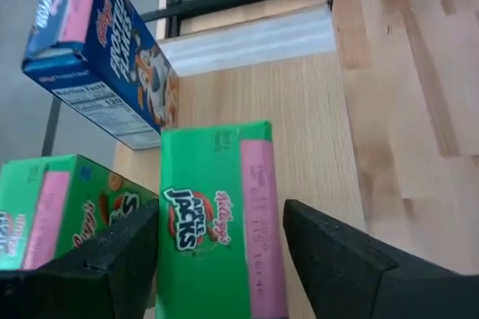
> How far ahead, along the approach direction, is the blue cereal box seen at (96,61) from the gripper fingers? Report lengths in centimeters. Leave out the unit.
6.4
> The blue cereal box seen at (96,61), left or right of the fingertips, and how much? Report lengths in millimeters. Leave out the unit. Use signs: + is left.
+63
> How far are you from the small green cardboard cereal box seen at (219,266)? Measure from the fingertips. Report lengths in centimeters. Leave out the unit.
2.4
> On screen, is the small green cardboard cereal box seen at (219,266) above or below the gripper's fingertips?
below
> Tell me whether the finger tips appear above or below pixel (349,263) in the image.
above
